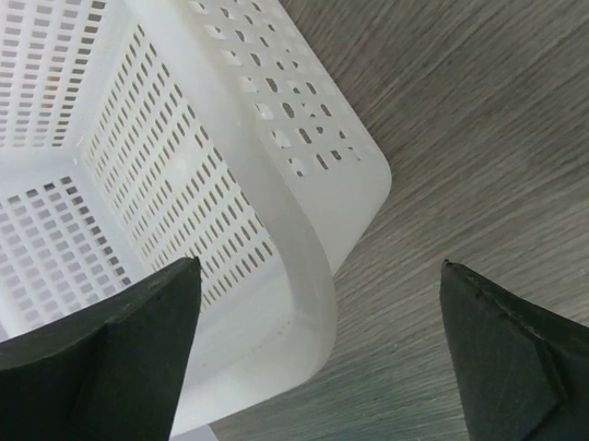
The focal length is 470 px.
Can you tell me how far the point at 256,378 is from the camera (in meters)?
0.15

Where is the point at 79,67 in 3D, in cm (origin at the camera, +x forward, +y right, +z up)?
(33.9, -15.1, 10.8)

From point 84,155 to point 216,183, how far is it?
17.8 centimetres

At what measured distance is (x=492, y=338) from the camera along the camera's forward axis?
0.10m

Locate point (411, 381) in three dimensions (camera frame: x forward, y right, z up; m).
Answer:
(0.249, 0.063, -0.086)

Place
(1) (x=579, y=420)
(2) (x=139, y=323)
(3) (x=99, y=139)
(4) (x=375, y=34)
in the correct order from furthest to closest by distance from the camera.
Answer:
(3) (x=99, y=139) → (4) (x=375, y=34) → (2) (x=139, y=323) → (1) (x=579, y=420)

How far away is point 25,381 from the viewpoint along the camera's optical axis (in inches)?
2.57

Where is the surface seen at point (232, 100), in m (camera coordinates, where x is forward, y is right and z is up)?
(0.117, -0.015, 0.029)

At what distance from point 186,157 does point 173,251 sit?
87 mm

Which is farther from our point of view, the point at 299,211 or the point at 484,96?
the point at 484,96

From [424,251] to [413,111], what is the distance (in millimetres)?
64

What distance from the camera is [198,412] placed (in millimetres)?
187

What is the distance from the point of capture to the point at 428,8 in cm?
17.4

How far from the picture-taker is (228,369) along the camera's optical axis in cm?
16.5

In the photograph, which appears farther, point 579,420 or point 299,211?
point 299,211

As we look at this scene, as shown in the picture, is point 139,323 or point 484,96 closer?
point 139,323

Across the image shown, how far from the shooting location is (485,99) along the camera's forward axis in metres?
0.17

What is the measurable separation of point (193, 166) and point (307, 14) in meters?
0.14

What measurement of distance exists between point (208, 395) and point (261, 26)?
0.14 metres

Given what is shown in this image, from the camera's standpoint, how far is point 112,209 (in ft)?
1.37

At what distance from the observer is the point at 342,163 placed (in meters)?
0.17

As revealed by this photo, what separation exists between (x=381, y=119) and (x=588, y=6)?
0.289 feet

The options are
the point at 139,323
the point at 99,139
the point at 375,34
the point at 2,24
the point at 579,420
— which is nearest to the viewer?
the point at 579,420
